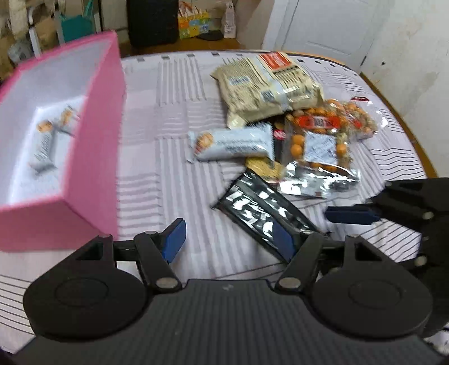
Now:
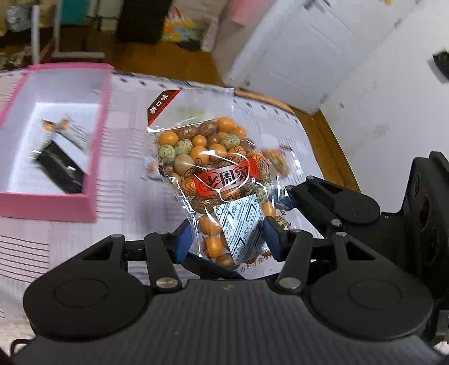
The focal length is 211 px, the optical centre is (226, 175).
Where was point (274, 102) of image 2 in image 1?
[326, 58]
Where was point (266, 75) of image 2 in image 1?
[300, 45]
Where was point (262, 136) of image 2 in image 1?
[329, 90]
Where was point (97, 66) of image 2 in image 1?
[96, 39]
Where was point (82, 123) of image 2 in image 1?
hidden
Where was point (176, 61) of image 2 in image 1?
hidden
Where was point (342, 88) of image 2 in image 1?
[378, 44]
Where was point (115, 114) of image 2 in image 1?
[136, 95]
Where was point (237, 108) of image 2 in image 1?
hidden
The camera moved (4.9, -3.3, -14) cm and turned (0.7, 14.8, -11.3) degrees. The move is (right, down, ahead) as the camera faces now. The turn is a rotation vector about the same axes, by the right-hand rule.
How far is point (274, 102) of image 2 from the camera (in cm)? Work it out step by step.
Same point in image 1: (326, 58)
Lens distortion: too large to triangulate
Depth ≈ 74.0 cm
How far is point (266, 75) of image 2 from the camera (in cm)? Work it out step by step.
Same point in image 1: (300, 45)
Lens distortion: too large to triangulate
Depth ≈ 143.6 cm
